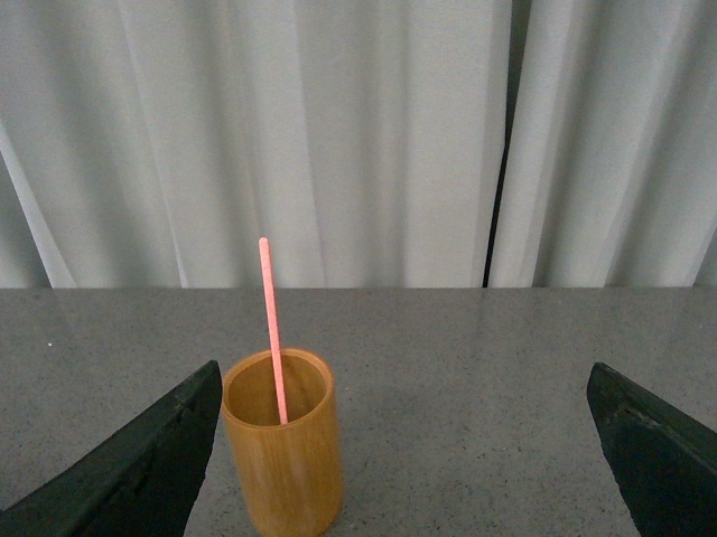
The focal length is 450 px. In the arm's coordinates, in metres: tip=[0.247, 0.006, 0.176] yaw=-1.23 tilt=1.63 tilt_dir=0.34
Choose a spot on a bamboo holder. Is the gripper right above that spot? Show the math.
Bamboo holder: pixel (285, 471)
Going straight down, the gripper lands: below the picture
Gap right in the picture ≈ -0.061 m
Gap up in the picture ≈ 0.120 m
Picture right, in the arm's axes = (cos(yaw), sin(yaw)) = (cos(-1.23), sin(-1.23)) = (0.334, -0.942)
Picture up, in the arm's axes = (-sin(yaw), cos(yaw)) = (0.942, 0.334)
Move = gap right · picture right + gap up · picture up = -0.061 · (0.334, -0.942) + 0.120 · (0.942, 0.334) = (0.093, 0.098) m
Goal = tip + move = (0.247, 0.006) + (0.093, 0.098) = (0.340, 0.104) m
Length of the move = √(0.093² + 0.098²) = 0.135 m
Lined up (within 0.02 m)? 0.135 ≥ 0.02, so no
